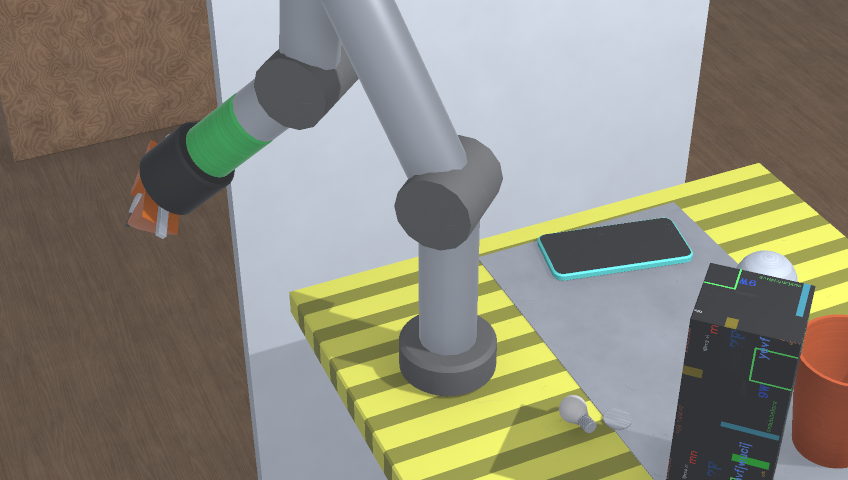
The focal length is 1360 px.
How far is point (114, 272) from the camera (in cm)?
246.7
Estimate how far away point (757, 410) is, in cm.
100.3
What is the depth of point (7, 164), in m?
2.75
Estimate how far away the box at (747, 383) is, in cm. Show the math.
Physical size ≈ 7.9 cm
Edges: (683, 370), (791, 393)
Size in pixels = √((791 − 683)² + (393 − 370)²) = 110 px
Depth = focal length × physical size ÷ size in pixels = 1360 × 7.9 ÷ 110 = 97.7 cm
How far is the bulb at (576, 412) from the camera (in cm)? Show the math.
Physical size ≈ 3.6 cm
Edges: (563, 399), (593, 429)
Size in pixels = √((593 − 563)² + (429 − 399)²) = 42 px
Depth = focal length × physical size ÷ size in pixels = 1360 × 3.6 ÷ 42 = 116.6 cm
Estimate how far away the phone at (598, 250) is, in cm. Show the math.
Physical size ≈ 14.4 cm
Edges: (544, 258), (683, 239)
Size in pixels = √((683 − 544)² + (258 − 239)²) = 140 px
Depth = focal length × physical size ÷ size in pixels = 1360 × 14.4 ÷ 140 = 139.9 cm
